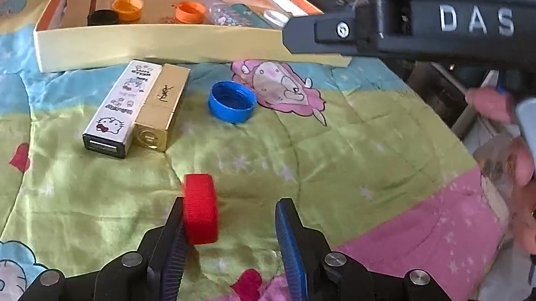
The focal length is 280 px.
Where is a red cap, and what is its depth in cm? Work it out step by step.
Position in the image: (200, 214)
Edges: (183, 210), (218, 208)
Span in the image = √((218 − 183)² + (210 − 208)²) = 35 px
Real span ≈ 1.4 cm
Depth = focal length × real span / span in the image = 280 × 1.4 / 35 = 11.2 cm
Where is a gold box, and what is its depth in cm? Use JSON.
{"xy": [161, 106], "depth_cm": 15.3}
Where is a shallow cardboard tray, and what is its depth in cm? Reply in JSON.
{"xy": [113, 49], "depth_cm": 18.2}
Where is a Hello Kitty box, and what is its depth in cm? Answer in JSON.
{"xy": [118, 107], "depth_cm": 15.1}
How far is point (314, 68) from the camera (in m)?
0.26
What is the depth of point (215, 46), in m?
0.21
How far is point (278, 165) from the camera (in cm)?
16.2
